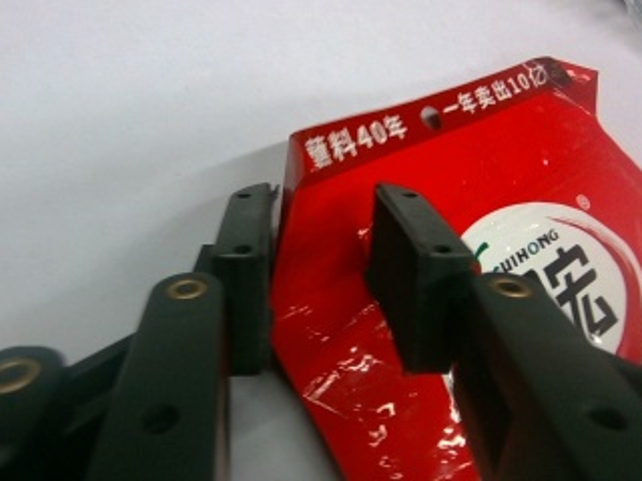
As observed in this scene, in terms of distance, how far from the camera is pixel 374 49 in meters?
0.15

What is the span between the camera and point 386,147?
10.1 centimetres

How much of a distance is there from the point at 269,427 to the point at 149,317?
0.149 feet

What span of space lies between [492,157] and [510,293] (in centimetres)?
5.8

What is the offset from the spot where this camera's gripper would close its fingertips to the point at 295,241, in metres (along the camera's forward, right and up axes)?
(-0.018, -0.003, -0.005)

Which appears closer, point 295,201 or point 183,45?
point 295,201

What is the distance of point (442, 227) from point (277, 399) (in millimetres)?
49

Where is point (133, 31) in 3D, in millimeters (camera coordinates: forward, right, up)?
(119, -53, 59)

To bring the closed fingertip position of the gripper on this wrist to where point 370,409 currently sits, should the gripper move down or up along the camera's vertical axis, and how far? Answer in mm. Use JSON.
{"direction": "down", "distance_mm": 38}

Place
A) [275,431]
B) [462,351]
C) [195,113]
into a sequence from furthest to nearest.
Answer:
[195,113], [275,431], [462,351]

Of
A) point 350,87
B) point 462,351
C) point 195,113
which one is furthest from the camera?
point 350,87

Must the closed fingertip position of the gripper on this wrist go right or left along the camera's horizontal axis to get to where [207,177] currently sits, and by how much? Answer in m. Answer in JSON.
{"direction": "left", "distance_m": 0.027}

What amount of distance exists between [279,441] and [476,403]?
45 millimetres

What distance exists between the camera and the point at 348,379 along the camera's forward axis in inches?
3.45

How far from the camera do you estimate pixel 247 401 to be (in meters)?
0.09

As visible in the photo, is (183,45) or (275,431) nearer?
(275,431)

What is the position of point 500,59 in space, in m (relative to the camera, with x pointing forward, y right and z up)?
(0.169, 0.068, 0.069)

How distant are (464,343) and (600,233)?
0.08 meters

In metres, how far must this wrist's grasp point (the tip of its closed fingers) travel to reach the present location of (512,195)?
0.05

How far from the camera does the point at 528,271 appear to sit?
11.2 cm

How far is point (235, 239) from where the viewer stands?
0.07 meters

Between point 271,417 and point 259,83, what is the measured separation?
0.09 meters

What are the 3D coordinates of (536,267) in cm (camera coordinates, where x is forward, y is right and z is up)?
(11.4, 5.5, -0.7)

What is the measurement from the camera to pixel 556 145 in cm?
13.2

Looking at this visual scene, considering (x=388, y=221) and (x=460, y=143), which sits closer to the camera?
(x=388, y=221)

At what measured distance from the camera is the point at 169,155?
0.11 meters

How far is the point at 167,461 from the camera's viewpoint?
42 mm
